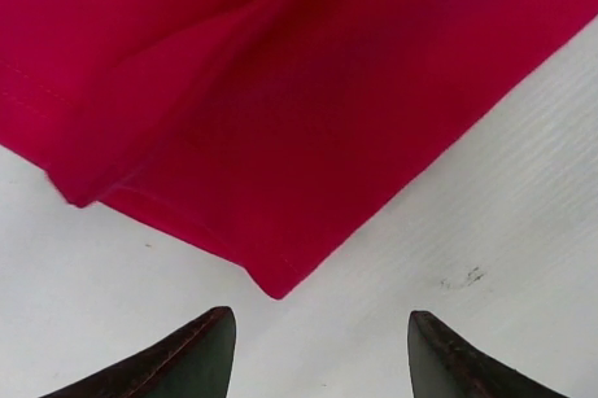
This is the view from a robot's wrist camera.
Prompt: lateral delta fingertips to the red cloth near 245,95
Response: 2.0 centimetres to the left

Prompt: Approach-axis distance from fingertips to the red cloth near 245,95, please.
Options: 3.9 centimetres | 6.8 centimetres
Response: 3.9 centimetres

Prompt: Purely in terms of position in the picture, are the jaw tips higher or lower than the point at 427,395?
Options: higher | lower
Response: higher

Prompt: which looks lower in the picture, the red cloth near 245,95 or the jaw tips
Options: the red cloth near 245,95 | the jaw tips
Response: the jaw tips

